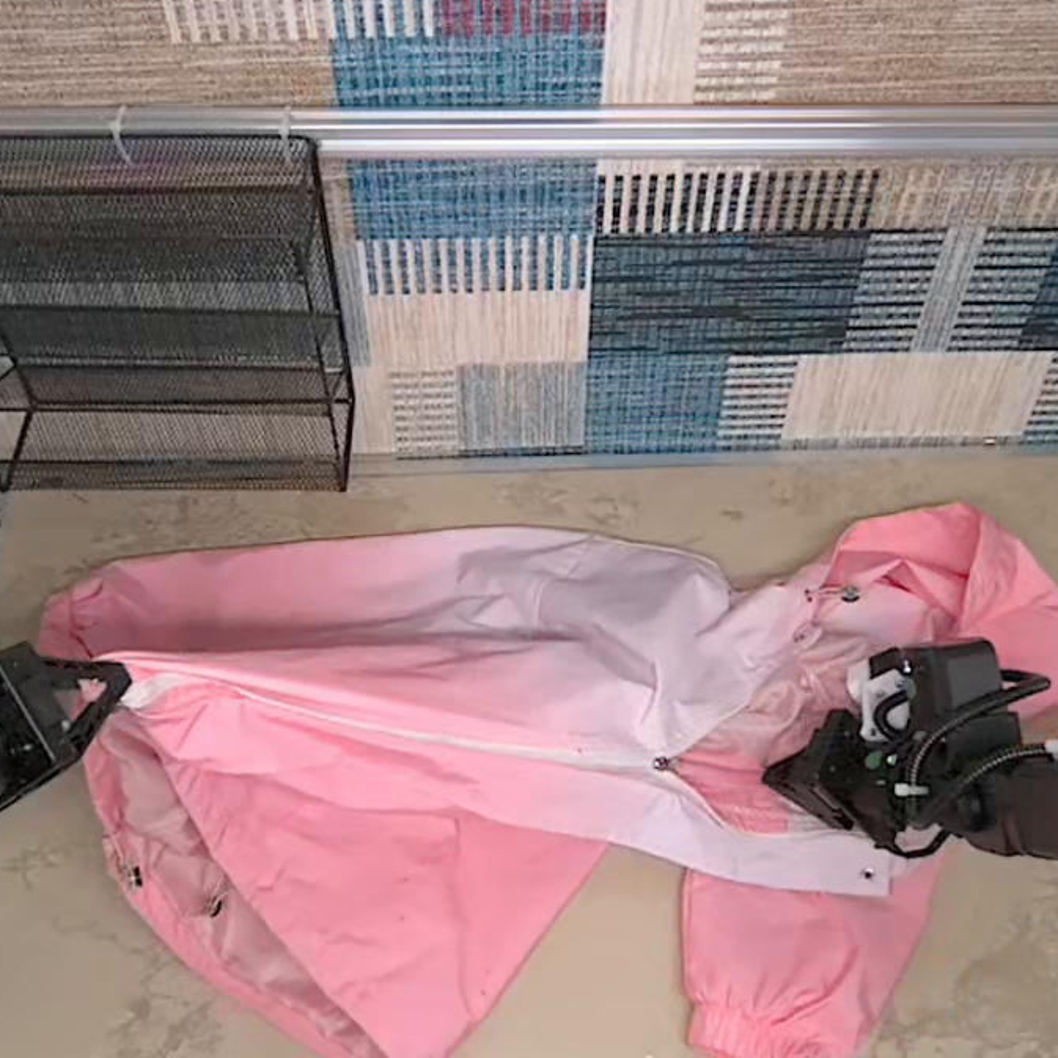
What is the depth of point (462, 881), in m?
0.932
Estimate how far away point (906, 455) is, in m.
1.259
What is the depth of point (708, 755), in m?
0.941
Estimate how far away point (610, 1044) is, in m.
0.854
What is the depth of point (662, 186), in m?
1.030
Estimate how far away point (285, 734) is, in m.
0.792
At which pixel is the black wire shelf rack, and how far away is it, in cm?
(107, 313), 111.9 cm
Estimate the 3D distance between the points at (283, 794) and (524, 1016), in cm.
25.3
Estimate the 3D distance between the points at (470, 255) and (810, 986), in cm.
67.8
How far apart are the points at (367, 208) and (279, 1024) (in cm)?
67.1
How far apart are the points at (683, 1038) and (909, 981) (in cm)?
17.8
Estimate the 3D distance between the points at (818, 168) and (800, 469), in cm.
31.9
